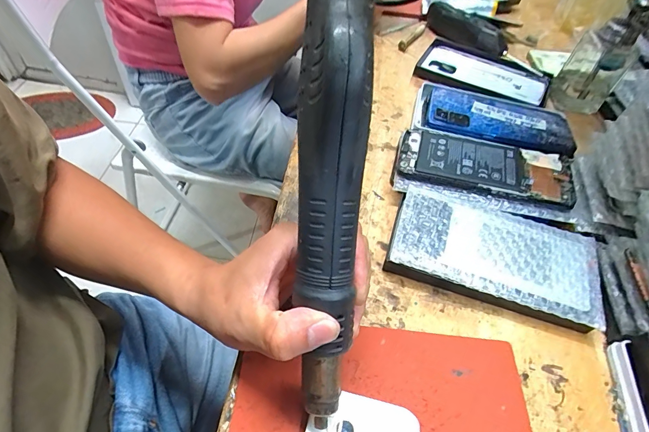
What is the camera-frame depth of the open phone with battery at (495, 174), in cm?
36.0
